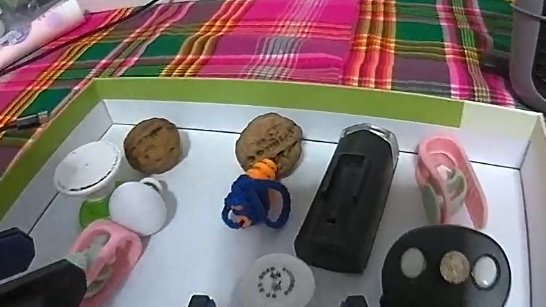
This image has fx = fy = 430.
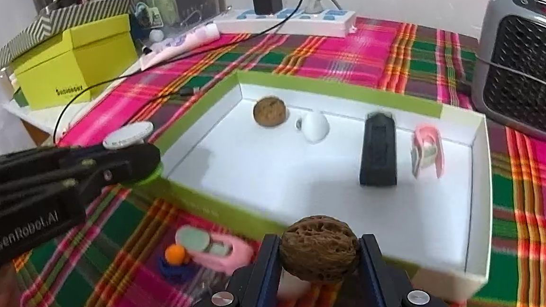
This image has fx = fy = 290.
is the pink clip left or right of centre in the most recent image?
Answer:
right
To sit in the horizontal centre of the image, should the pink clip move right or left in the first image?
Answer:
right
